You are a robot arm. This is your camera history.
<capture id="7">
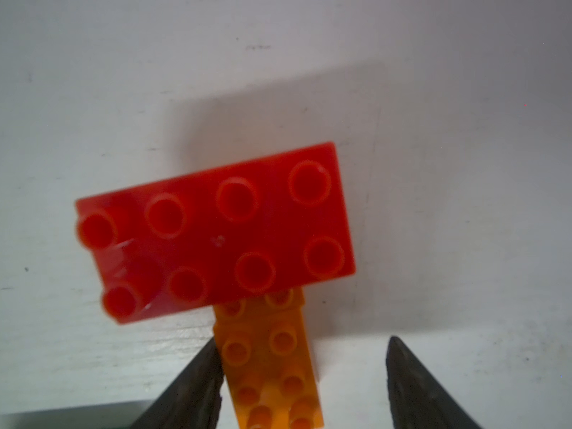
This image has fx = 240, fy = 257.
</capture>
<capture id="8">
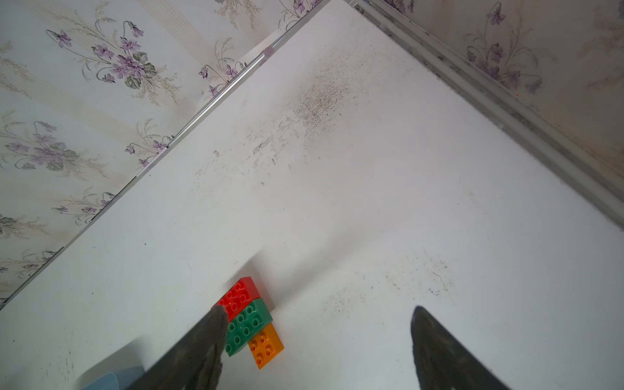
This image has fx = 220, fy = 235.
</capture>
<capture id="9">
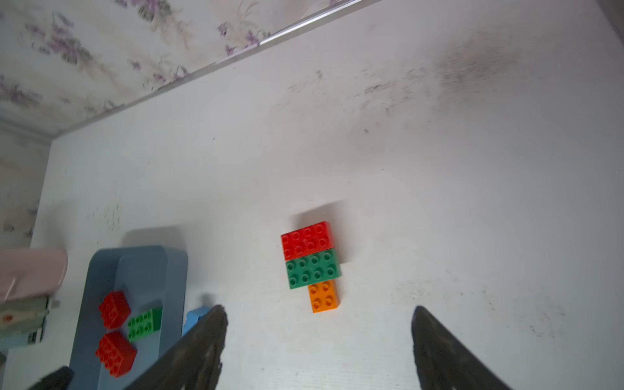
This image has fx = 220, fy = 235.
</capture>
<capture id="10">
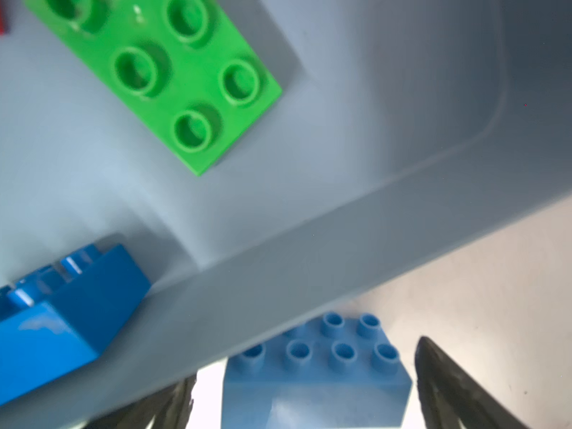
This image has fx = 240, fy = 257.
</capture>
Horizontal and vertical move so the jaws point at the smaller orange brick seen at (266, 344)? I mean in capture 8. 6.1 cm left, 19.7 cm down
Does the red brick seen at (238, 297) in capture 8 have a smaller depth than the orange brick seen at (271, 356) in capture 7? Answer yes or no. no
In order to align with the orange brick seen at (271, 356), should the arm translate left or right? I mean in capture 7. left
